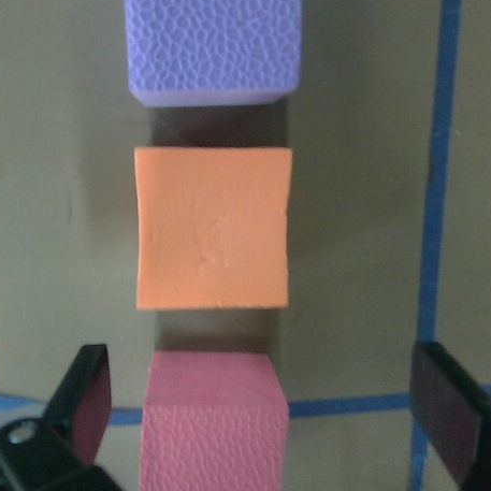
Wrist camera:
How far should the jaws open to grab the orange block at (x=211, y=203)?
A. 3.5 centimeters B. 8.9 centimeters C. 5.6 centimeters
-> C
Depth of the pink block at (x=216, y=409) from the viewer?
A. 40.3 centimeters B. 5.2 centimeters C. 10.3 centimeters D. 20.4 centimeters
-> D
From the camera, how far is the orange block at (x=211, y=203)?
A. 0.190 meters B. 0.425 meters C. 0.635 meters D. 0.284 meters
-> A
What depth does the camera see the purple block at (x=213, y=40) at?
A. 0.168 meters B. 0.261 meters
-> A
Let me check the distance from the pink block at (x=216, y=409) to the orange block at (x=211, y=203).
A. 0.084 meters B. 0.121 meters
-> A
